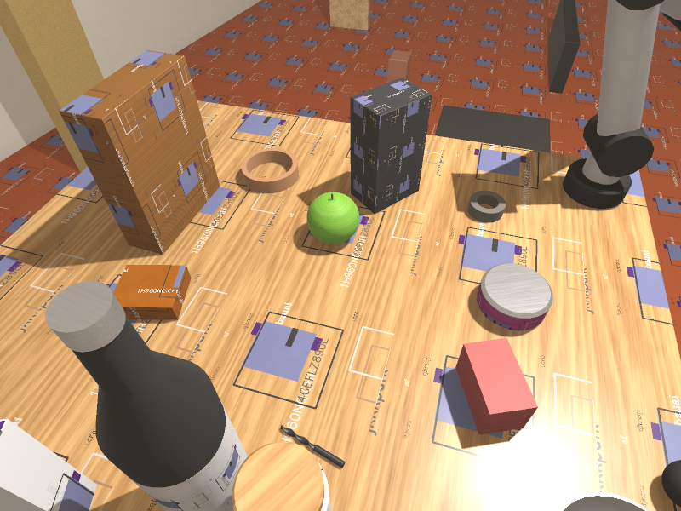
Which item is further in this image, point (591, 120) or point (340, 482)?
point (591, 120)

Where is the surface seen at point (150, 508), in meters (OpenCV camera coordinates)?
(-0.179, 0.238, 0.429)

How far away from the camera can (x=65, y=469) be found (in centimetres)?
39.4

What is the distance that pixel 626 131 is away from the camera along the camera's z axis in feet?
2.020

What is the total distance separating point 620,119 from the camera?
0.605m

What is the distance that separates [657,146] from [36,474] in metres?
2.881

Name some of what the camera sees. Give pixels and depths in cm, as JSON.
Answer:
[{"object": "can", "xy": [514, 296], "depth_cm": 54.4}, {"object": "bottle", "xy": [150, 405], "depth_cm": 26.0}, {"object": "box", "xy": [145, 147], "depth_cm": 56.3}]

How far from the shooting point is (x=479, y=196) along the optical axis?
27.30 inches

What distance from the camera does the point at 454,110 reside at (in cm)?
187.9

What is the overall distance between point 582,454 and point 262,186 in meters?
0.550

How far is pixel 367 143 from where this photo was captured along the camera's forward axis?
2.052 feet

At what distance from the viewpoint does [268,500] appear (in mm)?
307

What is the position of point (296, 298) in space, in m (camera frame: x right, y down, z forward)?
(-0.057, 0.056, 0.592)

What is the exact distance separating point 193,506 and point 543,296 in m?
0.429

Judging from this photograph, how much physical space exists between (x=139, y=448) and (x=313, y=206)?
406mm

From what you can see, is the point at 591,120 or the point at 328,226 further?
the point at 591,120

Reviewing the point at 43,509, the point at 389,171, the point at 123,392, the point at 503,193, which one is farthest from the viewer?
the point at 503,193

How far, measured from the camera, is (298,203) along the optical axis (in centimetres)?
71.9
